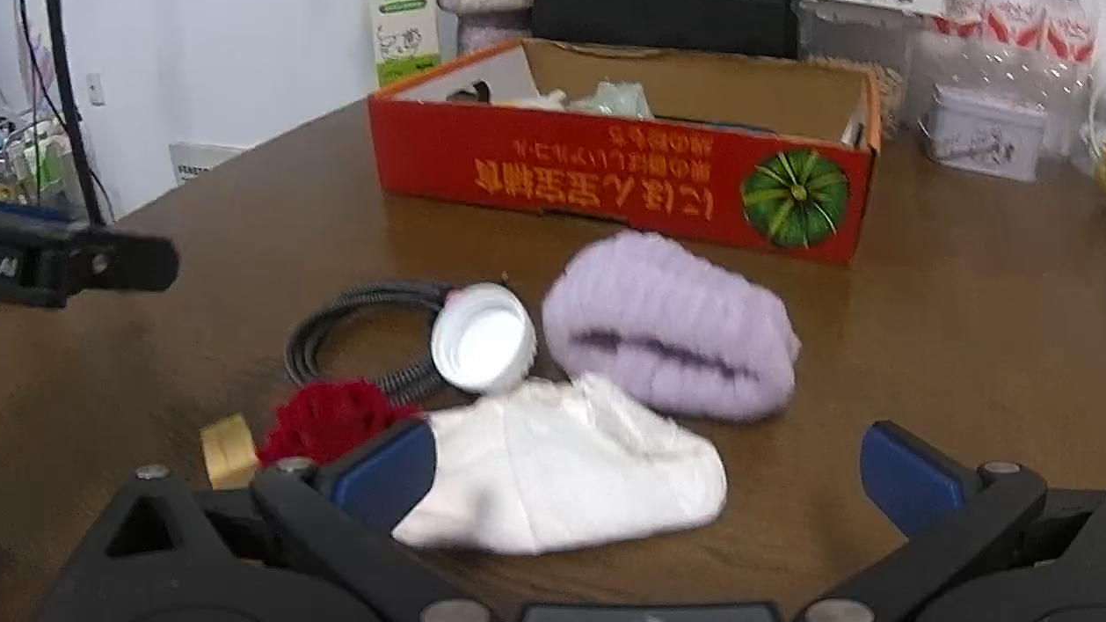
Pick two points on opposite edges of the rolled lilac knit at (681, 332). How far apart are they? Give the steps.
Physical span: about 10.1 cm
Endpoints: (553, 282), (795, 377)
Apparent span = sqrt((795 - 553)^2 + (377 - 282)^2) = 260 px
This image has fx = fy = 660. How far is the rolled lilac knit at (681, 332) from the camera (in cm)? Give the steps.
Depth = focal length * physical span / apparent span = 660 * 10.1 / 260 = 25.6 cm
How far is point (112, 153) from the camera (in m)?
1.229
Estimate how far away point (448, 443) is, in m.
0.220
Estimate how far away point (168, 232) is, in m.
0.390
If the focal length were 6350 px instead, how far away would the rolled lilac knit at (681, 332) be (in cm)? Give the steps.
Depth = focal length * physical span / apparent span = 6350 * 10.1 / 260 = 246.7 cm
